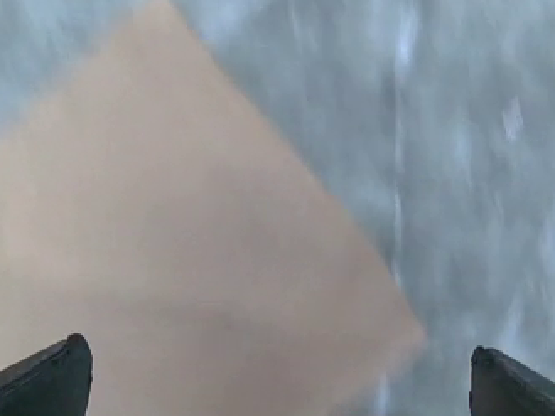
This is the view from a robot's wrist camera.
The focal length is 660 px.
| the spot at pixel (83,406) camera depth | 14.4cm. |
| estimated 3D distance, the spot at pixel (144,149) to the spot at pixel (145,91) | 2.2cm. |
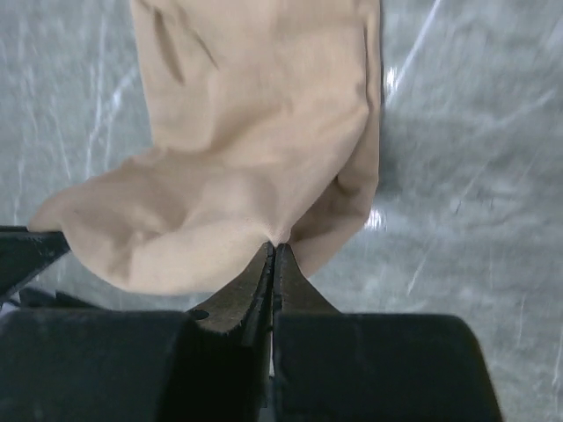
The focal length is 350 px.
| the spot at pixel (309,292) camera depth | 9.1cm. |
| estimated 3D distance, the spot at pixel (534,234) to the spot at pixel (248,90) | 21.8cm. |
